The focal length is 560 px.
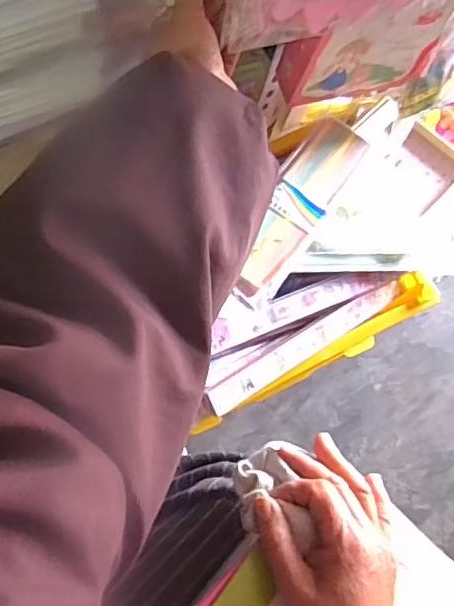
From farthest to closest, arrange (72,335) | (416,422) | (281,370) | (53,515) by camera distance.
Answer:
1. (416,422)
2. (281,370)
3. (72,335)
4. (53,515)

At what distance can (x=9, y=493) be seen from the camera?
0.613 ft

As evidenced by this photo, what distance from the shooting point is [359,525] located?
391 mm

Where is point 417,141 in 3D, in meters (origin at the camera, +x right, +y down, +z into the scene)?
(0.242, -0.211, 0.767)

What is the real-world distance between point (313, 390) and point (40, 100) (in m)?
0.657

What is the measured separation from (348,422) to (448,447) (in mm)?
159

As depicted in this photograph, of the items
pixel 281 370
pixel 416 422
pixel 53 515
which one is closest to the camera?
pixel 53 515

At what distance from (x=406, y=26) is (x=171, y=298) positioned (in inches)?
14.26

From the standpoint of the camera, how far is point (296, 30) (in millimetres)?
433

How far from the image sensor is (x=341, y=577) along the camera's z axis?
36.7cm

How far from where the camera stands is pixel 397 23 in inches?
19.32

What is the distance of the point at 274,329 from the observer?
53.9cm

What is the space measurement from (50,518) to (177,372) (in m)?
0.102

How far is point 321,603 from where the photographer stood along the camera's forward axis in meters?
0.366

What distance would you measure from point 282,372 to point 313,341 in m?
0.046

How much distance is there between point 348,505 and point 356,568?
4.2cm

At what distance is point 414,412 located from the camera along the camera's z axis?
3.123 ft

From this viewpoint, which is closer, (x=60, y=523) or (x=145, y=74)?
(x=60, y=523)

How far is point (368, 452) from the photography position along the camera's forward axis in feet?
3.055

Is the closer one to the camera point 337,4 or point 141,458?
point 141,458

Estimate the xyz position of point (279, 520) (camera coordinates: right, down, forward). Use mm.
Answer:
(33, 147, 391)

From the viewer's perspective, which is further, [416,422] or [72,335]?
[416,422]

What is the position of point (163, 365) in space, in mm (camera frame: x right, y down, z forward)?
(-32, 30, 270)
